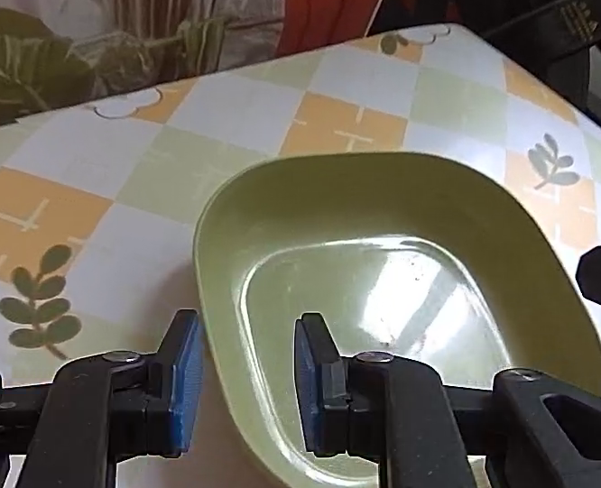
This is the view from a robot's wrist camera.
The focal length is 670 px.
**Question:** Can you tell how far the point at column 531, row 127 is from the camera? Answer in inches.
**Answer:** 14.8 inches

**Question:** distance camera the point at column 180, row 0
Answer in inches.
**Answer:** 18.3 inches

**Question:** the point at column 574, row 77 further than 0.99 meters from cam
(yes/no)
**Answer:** No

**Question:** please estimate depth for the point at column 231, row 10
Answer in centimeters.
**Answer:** 49.7 centimeters

